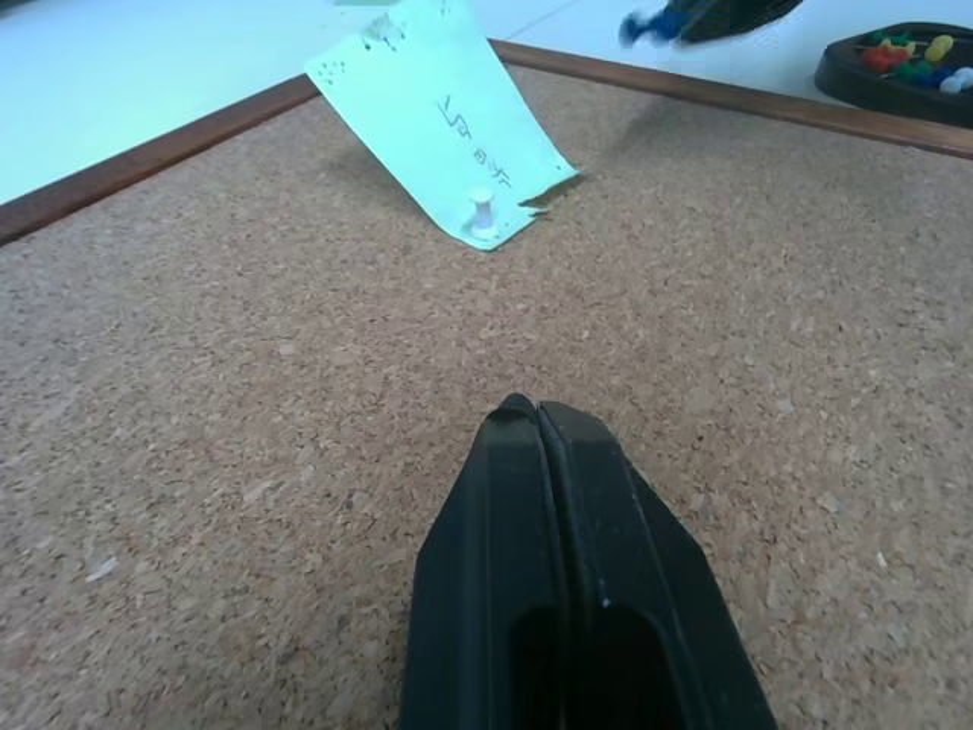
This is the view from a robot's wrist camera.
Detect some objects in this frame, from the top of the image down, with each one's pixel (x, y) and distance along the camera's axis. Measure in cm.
yellow push pin: [940, 46], 26.9 cm
red push pin: [882, 60], 25.7 cm
white push pin: [961, 79], 24.4 cm
green paper note: [420, 85], 17.0 cm
white push pin: [482, 227], 16.1 cm
cork board: [244, 385], 12.2 cm

